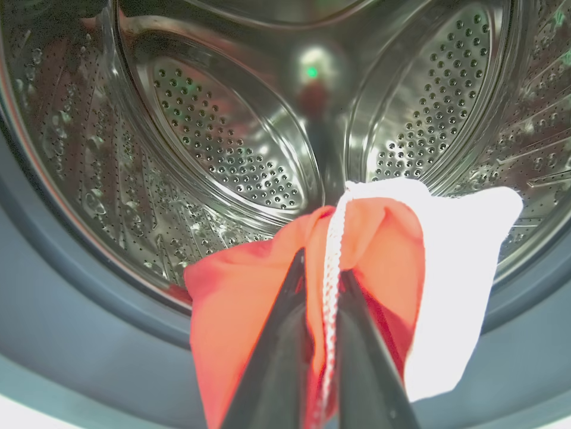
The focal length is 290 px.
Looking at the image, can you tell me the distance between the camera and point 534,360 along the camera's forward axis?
0.157 metres

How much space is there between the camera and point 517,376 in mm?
159

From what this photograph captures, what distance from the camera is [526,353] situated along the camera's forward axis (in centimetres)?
16.3

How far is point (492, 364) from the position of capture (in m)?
0.172

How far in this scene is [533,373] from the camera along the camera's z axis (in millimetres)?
153

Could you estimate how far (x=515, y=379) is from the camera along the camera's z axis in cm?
15.8

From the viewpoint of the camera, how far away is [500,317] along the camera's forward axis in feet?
0.612

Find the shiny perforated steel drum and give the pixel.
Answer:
(206, 131)
